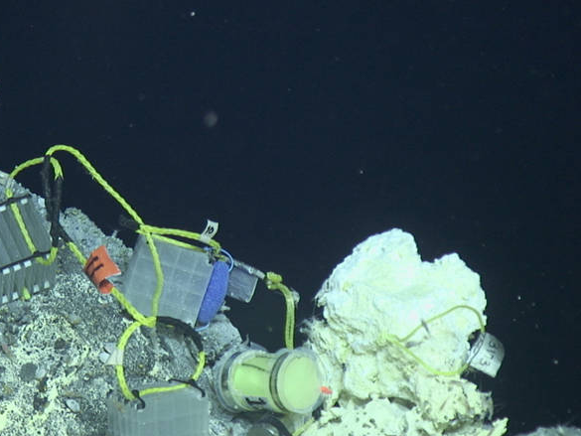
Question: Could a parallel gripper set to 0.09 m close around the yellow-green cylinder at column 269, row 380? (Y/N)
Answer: Y

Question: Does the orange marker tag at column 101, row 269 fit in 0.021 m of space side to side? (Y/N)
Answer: N

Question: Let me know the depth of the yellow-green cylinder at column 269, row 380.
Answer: About 1.39 m

